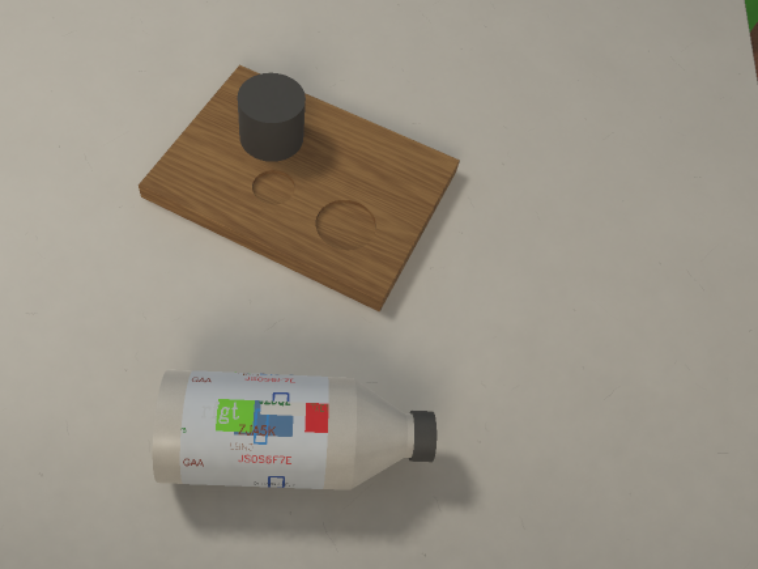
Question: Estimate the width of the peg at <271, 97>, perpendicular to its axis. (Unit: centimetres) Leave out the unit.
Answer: 5.0

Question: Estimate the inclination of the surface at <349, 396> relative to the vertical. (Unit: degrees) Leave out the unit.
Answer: 70

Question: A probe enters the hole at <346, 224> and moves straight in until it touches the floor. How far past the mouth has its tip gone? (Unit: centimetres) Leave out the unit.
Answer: 0.4

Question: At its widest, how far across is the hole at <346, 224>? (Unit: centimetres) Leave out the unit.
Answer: 4.5

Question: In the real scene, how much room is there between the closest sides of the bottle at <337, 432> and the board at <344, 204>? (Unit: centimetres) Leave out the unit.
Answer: 7.3

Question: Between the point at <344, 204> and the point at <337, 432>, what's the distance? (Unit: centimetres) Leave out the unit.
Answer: 20.2

